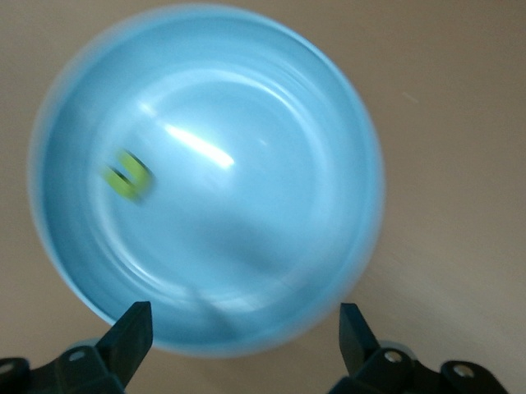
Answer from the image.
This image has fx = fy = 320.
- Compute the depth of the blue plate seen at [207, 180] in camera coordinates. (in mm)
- Its depth is about 203 mm.
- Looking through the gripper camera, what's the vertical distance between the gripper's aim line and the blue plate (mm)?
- Offset is 72 mm up.
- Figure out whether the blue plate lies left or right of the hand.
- It's left for the blue plate.
